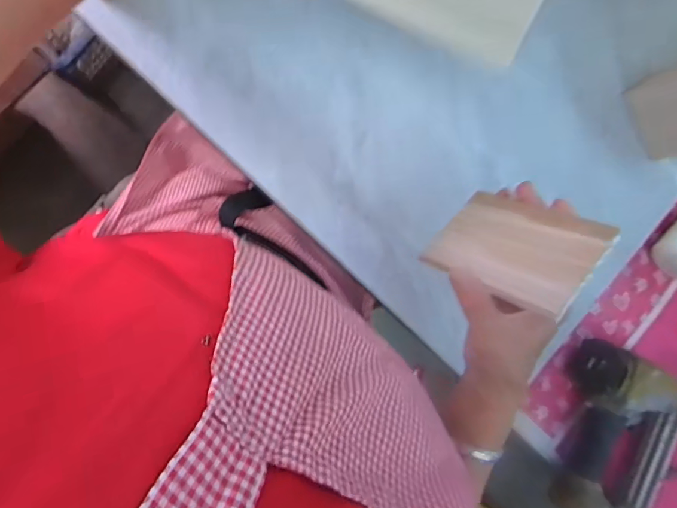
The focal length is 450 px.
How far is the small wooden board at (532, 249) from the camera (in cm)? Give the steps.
Edges: (443, 227), (590, 276)
Actual size ≈ 11.8 cm
Size in the image = √((590 - 443)² + (276 - 227)²) = 155 px
Depth = focal length × actual size / size in the image = 450 × 11.8 / 155 = 34.3 cm
